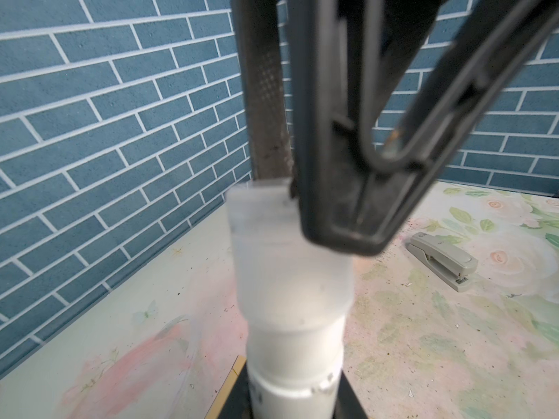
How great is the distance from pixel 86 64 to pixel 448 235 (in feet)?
2.265

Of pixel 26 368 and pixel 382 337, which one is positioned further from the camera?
pixel 26 368

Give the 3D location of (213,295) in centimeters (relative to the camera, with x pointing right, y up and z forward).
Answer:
(-11.8, -14.7, 42.0)

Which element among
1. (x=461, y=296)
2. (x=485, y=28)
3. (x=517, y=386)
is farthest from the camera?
(x=461, y=296)

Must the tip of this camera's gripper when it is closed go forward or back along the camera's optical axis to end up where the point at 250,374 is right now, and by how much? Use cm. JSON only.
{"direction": "back", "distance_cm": 2.8}

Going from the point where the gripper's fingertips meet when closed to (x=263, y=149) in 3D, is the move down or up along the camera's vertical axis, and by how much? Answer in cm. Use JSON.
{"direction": "up", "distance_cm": 7.2}

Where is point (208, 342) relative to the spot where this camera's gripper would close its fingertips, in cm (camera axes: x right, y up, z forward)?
(-11.1, -13.3, 26.2)

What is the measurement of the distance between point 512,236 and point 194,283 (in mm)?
588

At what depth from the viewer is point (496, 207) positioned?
46.2 centimetres

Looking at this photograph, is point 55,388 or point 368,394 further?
point 55,388

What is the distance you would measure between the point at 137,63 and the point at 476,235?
698mm

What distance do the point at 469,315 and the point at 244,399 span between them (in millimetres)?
378

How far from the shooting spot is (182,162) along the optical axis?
58.3cm

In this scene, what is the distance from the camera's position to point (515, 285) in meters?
0.329

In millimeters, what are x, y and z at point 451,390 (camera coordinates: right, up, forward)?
(200, -195, 247)

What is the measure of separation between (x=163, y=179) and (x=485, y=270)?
2.117 ft

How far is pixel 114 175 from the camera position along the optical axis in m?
0.477

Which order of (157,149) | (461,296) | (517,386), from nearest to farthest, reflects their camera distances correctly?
(517,386) → (461,296) → (157,149)

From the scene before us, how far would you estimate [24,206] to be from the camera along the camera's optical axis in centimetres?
38.8

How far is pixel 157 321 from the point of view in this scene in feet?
1.311

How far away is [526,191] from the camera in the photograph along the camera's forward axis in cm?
52.7

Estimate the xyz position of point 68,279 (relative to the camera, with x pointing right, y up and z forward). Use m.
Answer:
(-0.395, -0.123, 0.449)

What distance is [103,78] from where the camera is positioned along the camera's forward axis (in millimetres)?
438

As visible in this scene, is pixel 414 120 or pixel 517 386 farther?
pixel 517 386

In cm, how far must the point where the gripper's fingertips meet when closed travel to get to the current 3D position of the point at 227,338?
30.2

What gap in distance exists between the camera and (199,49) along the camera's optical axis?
56.5 centimetres

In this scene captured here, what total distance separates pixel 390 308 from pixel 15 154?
0.600 meters
